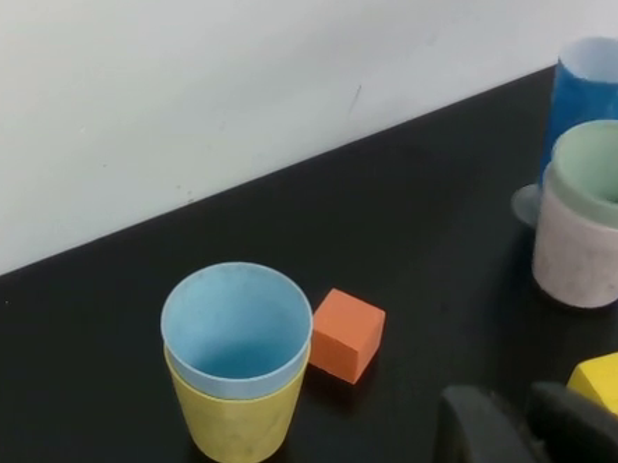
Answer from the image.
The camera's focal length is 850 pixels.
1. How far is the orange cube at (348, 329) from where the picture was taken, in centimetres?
Around 52.1 cm.
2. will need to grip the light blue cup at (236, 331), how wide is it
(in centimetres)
Around 7.7 cm.
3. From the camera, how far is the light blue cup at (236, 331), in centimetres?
Around 48.0 cm.
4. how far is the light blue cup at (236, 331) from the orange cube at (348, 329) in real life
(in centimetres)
Around 8.2 cm.
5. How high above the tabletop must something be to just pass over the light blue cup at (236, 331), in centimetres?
Around 11.5 cm.
